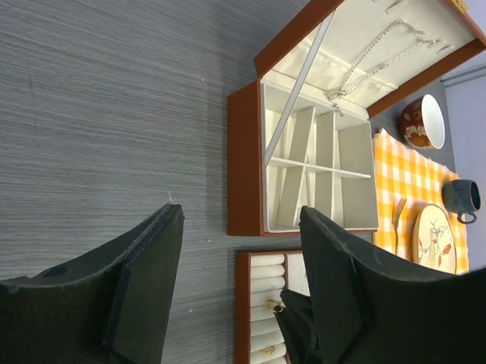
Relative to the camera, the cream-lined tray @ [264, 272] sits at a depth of 36.7 centimeters.
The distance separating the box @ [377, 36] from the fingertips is 29.9 centimeters.
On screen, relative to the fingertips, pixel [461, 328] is lower.
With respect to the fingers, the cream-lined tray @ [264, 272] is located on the right.
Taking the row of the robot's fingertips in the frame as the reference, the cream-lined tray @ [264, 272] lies below it.
